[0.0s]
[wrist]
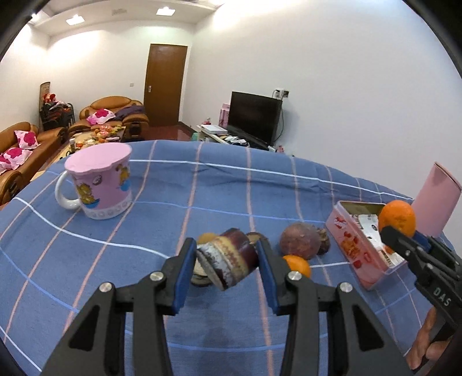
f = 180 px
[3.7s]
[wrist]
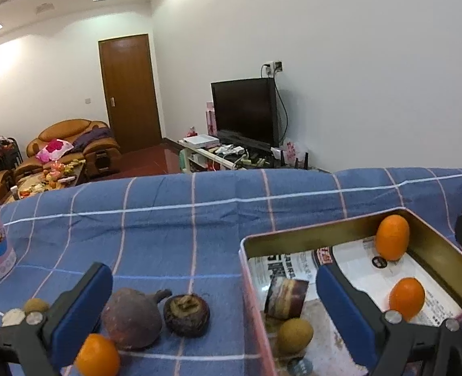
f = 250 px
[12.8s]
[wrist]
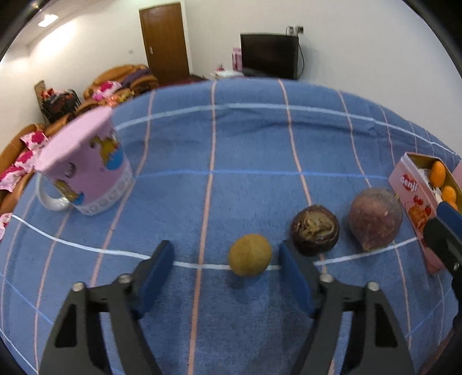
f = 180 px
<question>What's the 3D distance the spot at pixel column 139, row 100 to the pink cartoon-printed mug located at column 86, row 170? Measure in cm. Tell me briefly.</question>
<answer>Just about 15.8 centimetres.</answer>
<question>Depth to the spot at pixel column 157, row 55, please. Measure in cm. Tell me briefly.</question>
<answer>267.6 centimetres from the camera.</answer>
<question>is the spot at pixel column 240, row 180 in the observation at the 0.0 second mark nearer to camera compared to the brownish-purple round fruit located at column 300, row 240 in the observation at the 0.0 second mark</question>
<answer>No</answer>
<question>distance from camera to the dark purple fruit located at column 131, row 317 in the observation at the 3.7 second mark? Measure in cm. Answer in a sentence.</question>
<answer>It's 14.7 centimetres away.</answer>
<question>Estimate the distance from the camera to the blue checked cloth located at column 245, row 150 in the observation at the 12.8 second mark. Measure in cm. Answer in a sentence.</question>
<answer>The camera is 18.5 centimetres from the blue checked cloth located at column 245, row 150 in the observation at the 12.8 second mark.</answer>
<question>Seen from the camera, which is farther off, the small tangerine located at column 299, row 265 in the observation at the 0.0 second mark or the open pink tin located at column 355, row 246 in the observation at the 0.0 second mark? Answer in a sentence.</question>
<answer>The open pink tin is further away.</answer>
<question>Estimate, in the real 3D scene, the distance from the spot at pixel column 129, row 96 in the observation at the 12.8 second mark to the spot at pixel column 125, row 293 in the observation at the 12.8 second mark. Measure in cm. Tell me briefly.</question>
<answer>About 215.4 centimetres.</answer>
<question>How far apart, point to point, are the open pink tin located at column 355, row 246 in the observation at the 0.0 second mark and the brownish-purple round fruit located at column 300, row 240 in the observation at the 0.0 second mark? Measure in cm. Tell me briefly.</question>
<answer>Close to 10.9 centimetres.</answer>
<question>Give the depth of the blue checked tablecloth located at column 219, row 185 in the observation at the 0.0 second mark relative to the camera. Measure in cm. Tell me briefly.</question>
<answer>Close to 29.4 centimetres.</answer>
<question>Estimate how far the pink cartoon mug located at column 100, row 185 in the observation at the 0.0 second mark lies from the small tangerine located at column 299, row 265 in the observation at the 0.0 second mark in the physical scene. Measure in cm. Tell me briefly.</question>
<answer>About 24.1 centimetres.</answer>
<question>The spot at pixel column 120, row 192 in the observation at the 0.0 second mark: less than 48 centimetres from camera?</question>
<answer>Yes</answer>
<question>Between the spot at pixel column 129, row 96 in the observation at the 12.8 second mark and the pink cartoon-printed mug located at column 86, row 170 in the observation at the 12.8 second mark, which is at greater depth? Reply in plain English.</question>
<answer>the spot at pixel column 129, row 96 in the observation at the 12.8 second mark</answer>
